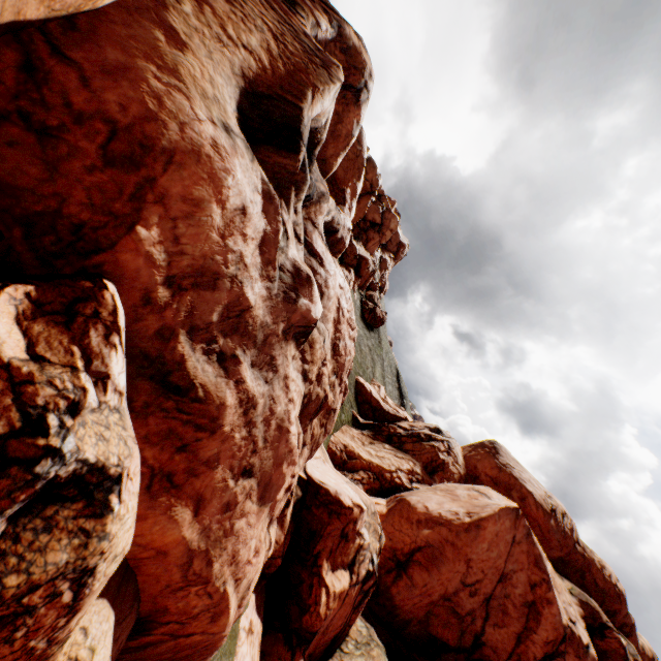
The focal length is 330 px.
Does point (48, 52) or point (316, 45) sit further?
point (316, 45)

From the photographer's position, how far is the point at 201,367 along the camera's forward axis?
344 cm

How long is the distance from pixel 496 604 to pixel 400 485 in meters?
10.9

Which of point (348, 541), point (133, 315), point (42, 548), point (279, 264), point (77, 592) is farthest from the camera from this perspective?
point (348, 541)

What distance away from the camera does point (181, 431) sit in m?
3.42

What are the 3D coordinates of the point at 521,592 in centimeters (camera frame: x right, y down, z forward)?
(1401, 1925, 2430)

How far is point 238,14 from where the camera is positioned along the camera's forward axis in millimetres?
3363

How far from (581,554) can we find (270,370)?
151ft

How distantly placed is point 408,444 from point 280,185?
38.2m

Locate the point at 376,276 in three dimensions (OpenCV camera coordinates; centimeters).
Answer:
(1074, -1267, 7725)

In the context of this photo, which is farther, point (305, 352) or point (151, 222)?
point (305, 352)

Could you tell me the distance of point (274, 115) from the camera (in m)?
3.68

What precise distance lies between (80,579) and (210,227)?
9.01 feet

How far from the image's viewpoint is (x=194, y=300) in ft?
10.4

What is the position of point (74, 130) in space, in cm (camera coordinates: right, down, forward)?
(-167, -131, 216)

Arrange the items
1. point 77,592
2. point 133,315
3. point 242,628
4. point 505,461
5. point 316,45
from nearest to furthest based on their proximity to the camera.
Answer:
1. point 77,592
2. point 133,315
3. point 316,45
4. point 242,628
5. point 505,461

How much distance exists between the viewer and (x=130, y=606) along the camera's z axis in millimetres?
3619

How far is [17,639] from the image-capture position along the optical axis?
79.2 inches

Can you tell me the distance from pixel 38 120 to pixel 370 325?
64.5 metres

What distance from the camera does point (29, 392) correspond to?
1.97 metres

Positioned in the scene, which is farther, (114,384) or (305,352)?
(305,352)

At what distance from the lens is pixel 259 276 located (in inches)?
151

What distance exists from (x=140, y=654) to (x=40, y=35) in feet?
22.0
